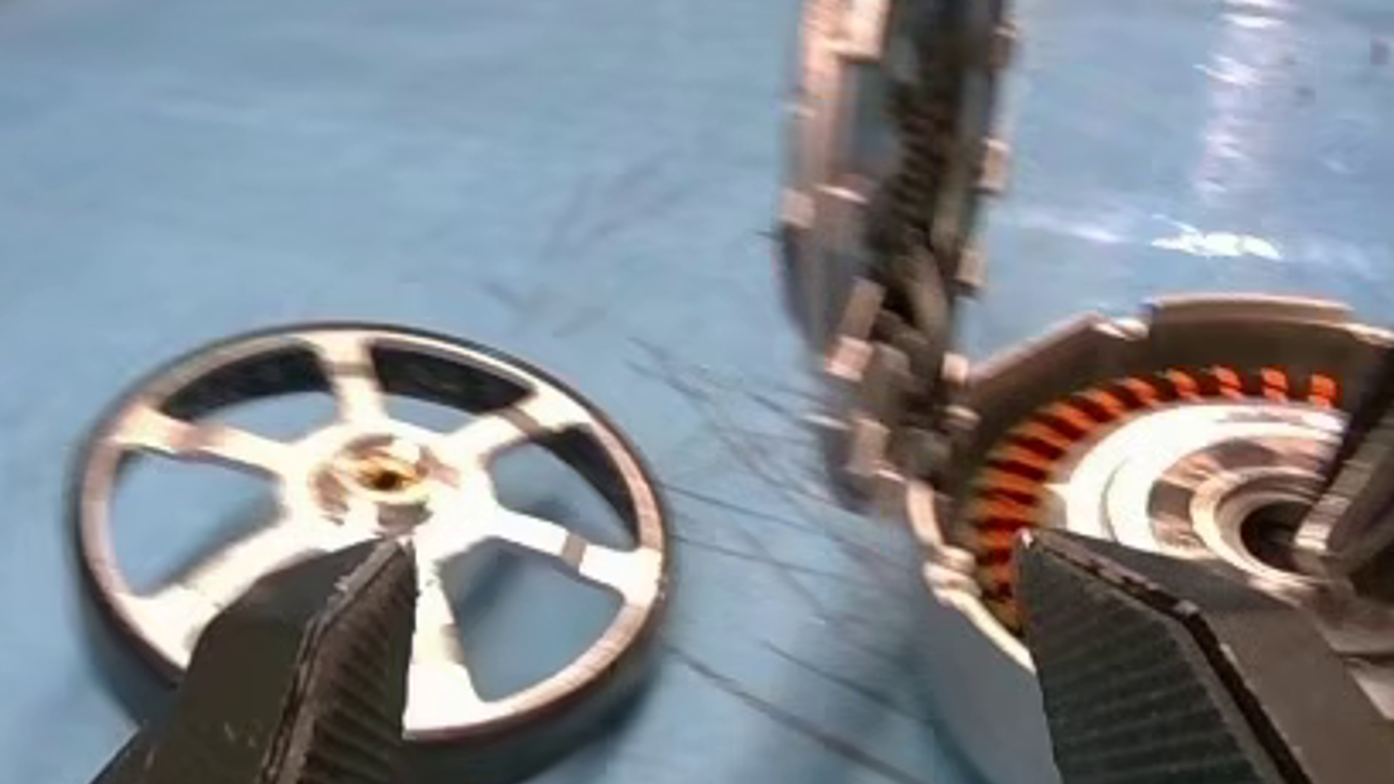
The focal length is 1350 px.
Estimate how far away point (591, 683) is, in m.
0.200
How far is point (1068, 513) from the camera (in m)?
0.189
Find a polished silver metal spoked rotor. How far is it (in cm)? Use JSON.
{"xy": [369, 472], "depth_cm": 21.4}
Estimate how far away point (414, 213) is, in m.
0.372
